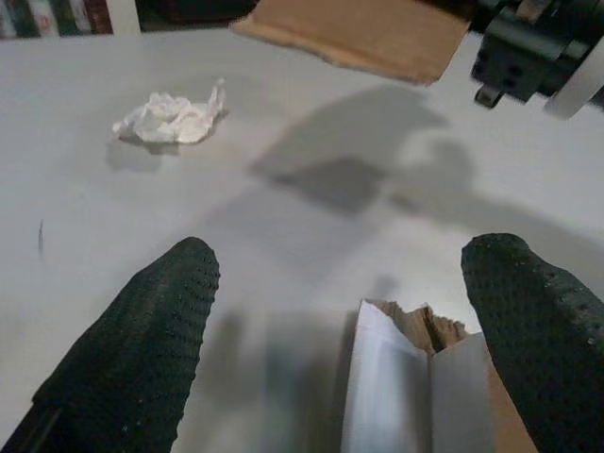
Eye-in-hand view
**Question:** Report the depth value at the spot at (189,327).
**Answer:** 7.9 cm

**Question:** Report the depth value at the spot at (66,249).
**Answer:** 23.1 cm

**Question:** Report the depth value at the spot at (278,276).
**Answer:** 23.0 cm

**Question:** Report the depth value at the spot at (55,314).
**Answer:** 19.6 cm

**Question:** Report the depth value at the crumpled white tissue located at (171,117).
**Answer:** 36.0 cm

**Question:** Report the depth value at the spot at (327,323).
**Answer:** 20.9 cm

